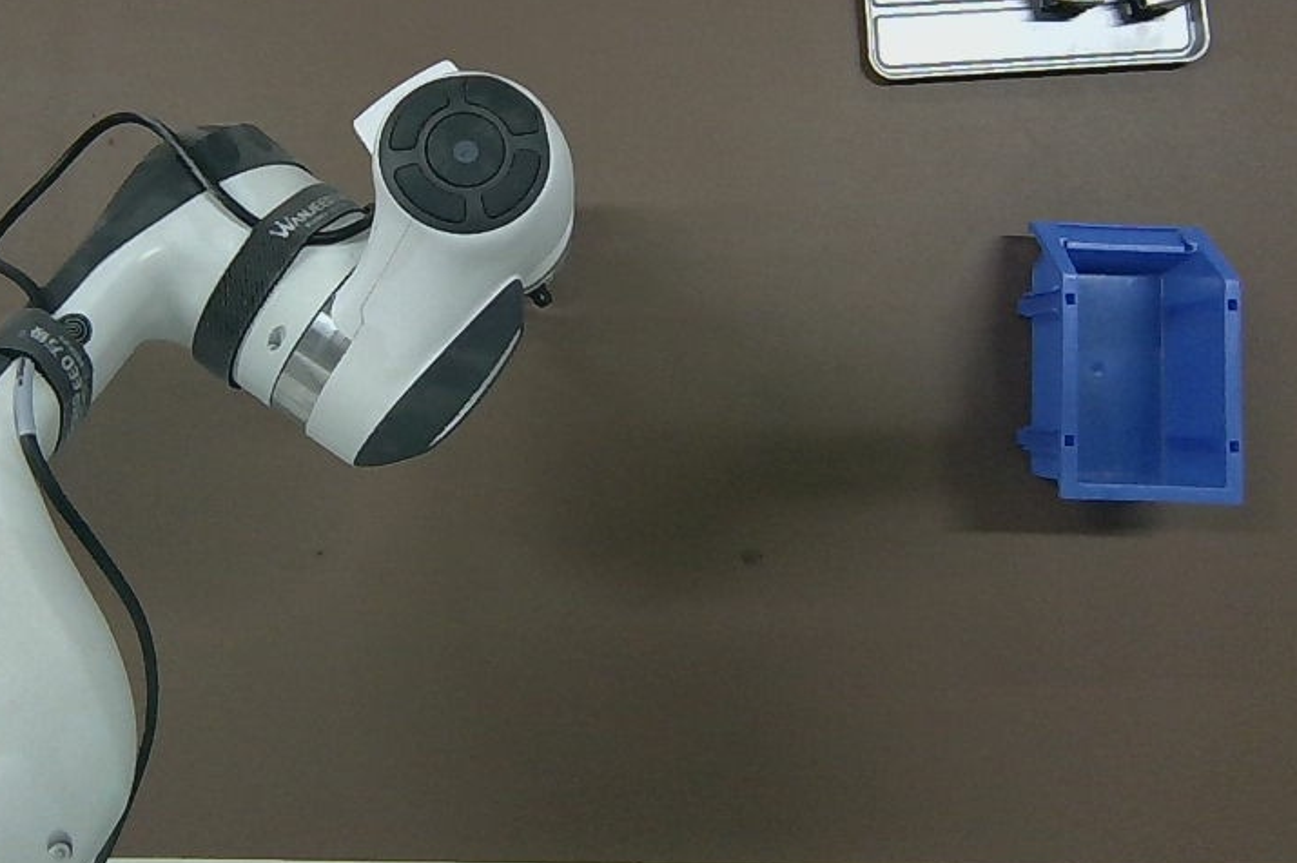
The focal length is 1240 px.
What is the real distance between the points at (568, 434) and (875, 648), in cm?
25.1
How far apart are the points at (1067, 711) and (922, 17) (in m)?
0.48
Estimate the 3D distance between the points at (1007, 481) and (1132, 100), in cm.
28.1
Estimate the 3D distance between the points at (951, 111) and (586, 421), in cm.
33.3
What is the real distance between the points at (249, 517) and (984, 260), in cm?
53.1
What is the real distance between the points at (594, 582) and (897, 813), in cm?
24.9
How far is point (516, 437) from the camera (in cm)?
84.2
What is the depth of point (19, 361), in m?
0.47
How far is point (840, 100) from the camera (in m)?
0.87
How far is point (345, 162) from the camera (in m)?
0.86
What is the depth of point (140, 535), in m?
0.84
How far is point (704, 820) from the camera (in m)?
0.82
